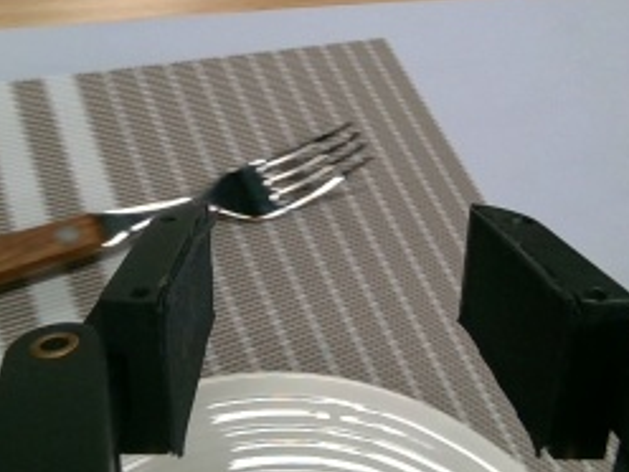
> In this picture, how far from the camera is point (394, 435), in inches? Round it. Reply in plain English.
Along the camera's viewing axis, point (394, 435) is 7 in out.
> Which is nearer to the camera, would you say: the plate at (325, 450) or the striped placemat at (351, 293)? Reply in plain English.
Comparing the plate at (325, 450) and the striped placemat at (351, 293), the smaller distance from the camera belongs to the plate.
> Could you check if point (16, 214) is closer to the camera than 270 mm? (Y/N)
Y
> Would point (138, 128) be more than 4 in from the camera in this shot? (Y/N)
Y
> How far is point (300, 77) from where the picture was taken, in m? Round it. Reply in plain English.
The estimated depth of point (300, 77) from the camera is 0.25 m.
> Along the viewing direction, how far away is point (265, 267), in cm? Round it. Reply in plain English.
From where the picture was taken, point (265, 267) is about 20 cm away.
